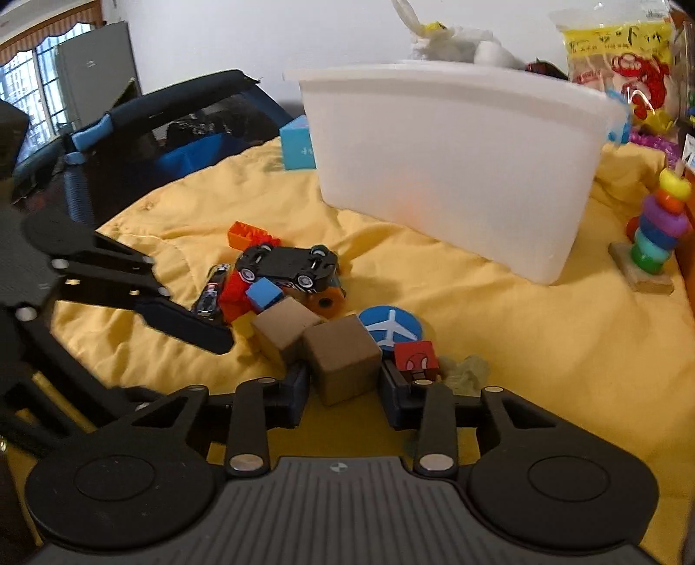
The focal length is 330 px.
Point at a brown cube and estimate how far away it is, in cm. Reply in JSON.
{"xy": [343, 353], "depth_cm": 12.4}
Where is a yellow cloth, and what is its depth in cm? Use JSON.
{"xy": [604, 356], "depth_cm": 14.2}
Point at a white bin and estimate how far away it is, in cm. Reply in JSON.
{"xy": [483, 159], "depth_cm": 17.5}
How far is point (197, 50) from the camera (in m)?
1.017
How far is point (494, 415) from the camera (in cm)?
7.1
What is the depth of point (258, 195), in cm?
33.3
